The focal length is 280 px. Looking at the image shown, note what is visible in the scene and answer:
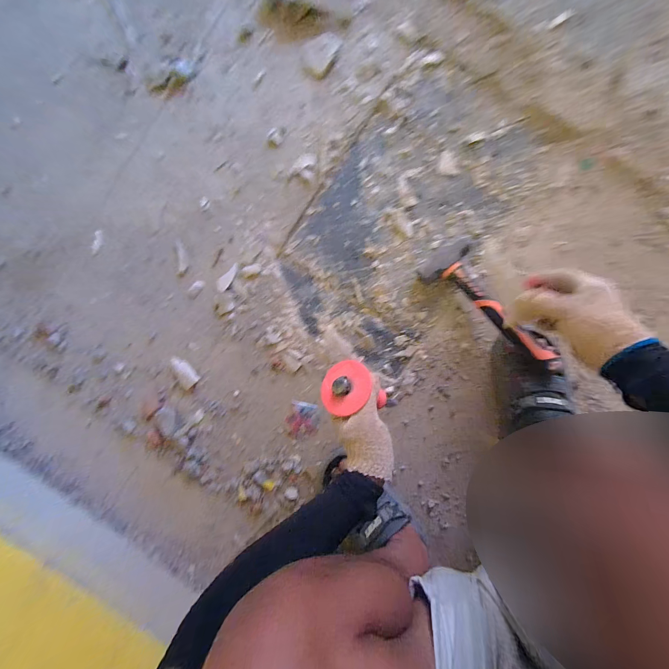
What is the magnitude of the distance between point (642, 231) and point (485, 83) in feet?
1.30

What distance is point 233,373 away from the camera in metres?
0.55

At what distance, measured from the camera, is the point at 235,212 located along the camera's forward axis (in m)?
0.53

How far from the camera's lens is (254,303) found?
542mm

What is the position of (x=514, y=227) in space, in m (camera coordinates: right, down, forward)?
(0.335, -0.198, 0.525)

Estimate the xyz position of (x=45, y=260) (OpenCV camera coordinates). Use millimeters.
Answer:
(-540, -138, 528)

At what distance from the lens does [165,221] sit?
535mm

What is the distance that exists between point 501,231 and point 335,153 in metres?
0.34

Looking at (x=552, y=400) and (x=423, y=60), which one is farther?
(x=423, y=60)

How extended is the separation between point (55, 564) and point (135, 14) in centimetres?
98.4

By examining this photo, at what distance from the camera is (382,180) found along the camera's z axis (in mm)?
536

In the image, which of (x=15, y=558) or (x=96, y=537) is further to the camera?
(x=96, y=537)

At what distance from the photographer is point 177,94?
0.52 m

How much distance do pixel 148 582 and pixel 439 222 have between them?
0.87 metres

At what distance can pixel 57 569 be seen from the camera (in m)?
0.47

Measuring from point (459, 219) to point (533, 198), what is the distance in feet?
0.45

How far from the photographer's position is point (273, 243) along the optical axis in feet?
1.76

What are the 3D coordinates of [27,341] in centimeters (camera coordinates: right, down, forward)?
(-61.6, 1.4, 56.7)

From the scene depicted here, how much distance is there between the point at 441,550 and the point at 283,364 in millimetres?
473

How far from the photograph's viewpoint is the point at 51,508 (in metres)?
0.55
